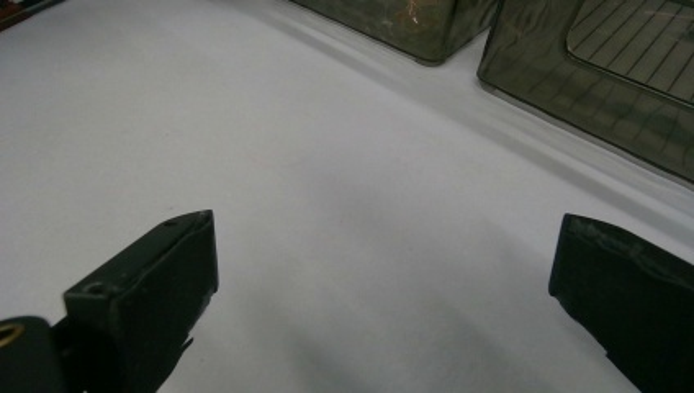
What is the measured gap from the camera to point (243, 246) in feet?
0.453

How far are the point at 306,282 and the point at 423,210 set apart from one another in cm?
5.5

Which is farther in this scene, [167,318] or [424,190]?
[424,190]

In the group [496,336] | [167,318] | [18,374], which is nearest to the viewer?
[18,374]

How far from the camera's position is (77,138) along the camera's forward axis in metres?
0.179

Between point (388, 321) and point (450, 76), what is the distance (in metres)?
0.141

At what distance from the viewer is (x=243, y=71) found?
0.680 ft

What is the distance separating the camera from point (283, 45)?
0.223 m

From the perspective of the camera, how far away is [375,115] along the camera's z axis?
180mm

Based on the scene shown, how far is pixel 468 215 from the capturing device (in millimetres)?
143

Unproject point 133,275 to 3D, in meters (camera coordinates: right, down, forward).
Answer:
(-0.035, 0.013, 0.058)

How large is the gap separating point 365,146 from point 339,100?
0.118 feet

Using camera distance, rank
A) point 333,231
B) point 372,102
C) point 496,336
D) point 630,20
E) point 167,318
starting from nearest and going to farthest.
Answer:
point 167,318
point 496,336
point 333,231
point 372,102
point 630,20

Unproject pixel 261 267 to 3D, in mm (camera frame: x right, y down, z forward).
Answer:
(-32, 26, 132)

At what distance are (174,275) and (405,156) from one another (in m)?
0.118

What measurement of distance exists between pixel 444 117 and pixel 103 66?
206 mm

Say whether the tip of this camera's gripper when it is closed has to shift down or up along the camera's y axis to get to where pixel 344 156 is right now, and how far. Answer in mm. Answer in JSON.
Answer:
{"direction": "up", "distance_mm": 25}

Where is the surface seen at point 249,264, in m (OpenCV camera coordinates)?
(-0.036, 0.025, 0.133)

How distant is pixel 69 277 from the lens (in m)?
0.133

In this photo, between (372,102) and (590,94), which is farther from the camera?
(372,102)

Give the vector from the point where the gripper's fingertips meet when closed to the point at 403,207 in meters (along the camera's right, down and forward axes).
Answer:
(0.015, -0.002, 0.034)

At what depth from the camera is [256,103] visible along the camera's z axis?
189 millimetres

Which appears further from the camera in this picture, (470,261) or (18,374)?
(470,261)

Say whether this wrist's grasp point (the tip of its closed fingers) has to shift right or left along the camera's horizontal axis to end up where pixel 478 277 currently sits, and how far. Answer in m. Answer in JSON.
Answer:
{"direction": "right", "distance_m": 0.039}

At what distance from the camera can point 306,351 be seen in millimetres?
114

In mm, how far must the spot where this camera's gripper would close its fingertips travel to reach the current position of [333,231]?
32

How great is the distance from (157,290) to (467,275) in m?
0.102
